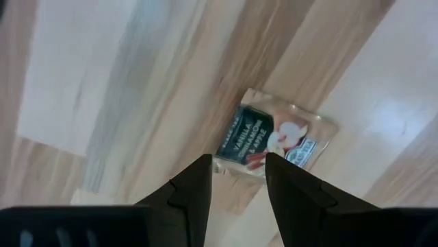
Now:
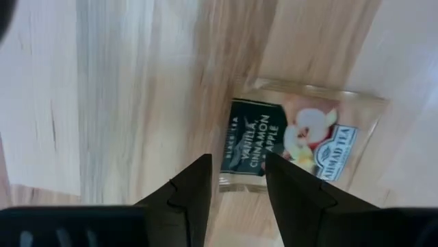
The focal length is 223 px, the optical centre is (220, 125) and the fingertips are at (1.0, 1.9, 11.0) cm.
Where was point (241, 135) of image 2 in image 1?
[238, 131]
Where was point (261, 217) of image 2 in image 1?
[234, 195]
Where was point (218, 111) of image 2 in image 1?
[225, 110]
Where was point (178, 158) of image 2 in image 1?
[184, 139]
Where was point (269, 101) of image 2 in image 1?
[265, 111]
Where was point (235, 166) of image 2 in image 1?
[227, 154]
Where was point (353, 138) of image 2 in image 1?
[313, 149]
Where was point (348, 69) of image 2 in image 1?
[322, 99]
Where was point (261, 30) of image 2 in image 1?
[271, 60]
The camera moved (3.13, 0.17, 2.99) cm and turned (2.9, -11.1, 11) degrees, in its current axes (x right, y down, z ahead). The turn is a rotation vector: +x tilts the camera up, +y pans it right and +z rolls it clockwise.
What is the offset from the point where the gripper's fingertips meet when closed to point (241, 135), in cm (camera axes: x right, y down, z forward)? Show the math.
In image 1: (238, 131)
Lens distortion: small
With the camera's turn undone = (238, 131) rotated by (-2.9, 11.1, -11) degrees = (285, 135)
Disparity in x = 285 - 241 = 44 px
Pixels from centre = 285 - 220 = 65 px
Depth = (focal length * move right - pixels from centre * move ahead) / disparity = (223 * 3.13 - 65 * 2.99) / 44 = (697.99 - 194.35) / 44 = 503.64 / 44 = 11.4 cm
Right of the camera = (x - centre x) * depth / focal length = (241 - 220) * 11.4 / 223 = 1.1 cm
Down from the camera = (y - centre y) * depth / focal length = (135 - 125) * 11.4 / 223 = 0.5 cm
Offset = (right, down, depth) - fingertips = (1.1, 0.5, 11.4) - (1.0, 1.9, 11.0) = (0.1, -1.4, 0.4) cm
If I closed now, would that point be between the fingertips? maybe
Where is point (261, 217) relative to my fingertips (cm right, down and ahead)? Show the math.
In image 1: (234, 195)
Lens distortion: small
With the camera's turn undone = (234, 195) rotated by (-2.9, 11.1, -11) degrees = (294, 202)
Disparity in x = 294 - 261 = 33 px
Pixels from centre = 294 - 220 = 74 px
Depth = (focal length * move right - pixels from centre * move ahead) / disparity = (223 * 3.13 - 74 * 2.99) / 33 = (697.99 - 221.26) / 33 = 476.73 / 33 = 14.4 cm
Right of the camera = (x - centre x) * depth / focal length = (261 - 220) * 14.4 / 223 = 2.6 cm
Down from the camera = (y - centre y) * depth / focal length = (217 - 125) * 14.4 / 223 = 5.9 cm
Offset = (right, down, depth) - fingertips = (2.6, 5.9, 14.4) - (1.0, 1.9, 11.0) = (1.6, 4.0, 3.4) cm
If I closed now, would that point be between the fingertips? no
